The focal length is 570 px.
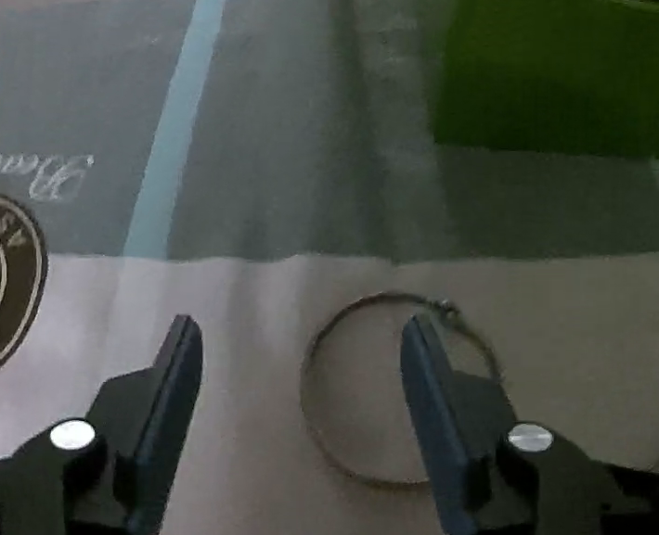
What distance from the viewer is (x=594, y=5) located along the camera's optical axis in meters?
0.148

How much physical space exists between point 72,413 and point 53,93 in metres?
0.147

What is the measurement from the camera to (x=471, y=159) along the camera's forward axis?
20.7 centimetres

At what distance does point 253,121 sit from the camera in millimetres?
215

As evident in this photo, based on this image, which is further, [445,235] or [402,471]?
[445,235]

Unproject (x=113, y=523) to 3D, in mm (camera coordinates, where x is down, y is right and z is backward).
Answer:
(35, -28, -67)

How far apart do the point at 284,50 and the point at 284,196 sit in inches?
3.07

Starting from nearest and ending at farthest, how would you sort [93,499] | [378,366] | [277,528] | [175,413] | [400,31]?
[93,499]
[175,413]
[277,528]
[378,366]
[400,31]

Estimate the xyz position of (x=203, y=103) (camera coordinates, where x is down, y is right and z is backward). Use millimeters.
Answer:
(-66, -51, -220)

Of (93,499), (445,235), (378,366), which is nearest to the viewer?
(93,499)

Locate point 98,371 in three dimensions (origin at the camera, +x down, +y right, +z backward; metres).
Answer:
(0.034, -0.070, -0.164)

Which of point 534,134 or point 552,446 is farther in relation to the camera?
point 534,134

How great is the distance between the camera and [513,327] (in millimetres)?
174

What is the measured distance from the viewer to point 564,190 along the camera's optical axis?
0.201 meters

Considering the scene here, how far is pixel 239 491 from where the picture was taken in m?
0.149

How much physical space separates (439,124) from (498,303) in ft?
0.229

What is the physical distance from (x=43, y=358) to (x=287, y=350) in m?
0.078

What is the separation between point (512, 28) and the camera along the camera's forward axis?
0.524ft

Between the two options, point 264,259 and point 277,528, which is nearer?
point 277,528

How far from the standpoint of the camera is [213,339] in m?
0.171

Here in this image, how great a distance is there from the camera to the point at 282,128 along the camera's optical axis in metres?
0.212

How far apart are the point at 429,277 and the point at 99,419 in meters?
0.122

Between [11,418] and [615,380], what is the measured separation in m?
0.189
